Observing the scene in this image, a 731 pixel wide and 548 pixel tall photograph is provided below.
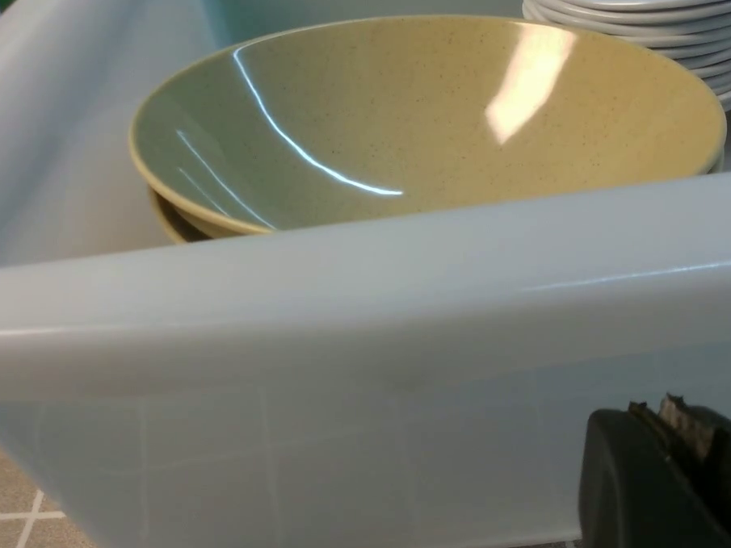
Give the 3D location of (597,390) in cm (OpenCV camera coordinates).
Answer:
(5.6, 2.8, 17.5)

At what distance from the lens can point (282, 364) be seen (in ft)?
0.41

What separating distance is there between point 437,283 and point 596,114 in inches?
9.15

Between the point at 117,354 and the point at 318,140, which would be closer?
the point at 117,354

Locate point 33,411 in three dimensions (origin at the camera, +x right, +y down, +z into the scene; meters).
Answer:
(-0.078, 0.032, 0.173)

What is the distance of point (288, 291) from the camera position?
0.12m

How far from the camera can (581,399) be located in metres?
0.18

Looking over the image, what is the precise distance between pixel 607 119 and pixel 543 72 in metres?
0.05

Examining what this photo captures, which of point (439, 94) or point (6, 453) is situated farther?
point (439, 94)

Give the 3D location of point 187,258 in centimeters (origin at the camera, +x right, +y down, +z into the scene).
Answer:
(-3.3, -0.3, 13.5)

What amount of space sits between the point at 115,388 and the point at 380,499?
0.350 feet

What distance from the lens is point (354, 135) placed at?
370 millimetres

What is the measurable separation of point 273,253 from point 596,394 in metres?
0.09

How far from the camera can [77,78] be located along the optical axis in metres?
0.29

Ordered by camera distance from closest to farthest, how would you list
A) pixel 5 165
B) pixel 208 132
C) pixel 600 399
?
pixel 600 399
pixel 5 165
pixel 208 132

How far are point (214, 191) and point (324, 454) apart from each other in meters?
0.15

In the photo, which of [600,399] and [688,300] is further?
[600,399]

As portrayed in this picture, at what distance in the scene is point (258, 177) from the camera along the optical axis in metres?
0.34

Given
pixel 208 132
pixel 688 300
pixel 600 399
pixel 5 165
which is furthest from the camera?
pixel 208 132

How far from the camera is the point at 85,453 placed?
0.608 feet

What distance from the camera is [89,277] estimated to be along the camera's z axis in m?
0.13

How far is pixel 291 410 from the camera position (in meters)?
0.18

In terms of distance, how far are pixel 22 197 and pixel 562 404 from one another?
169 millimetres
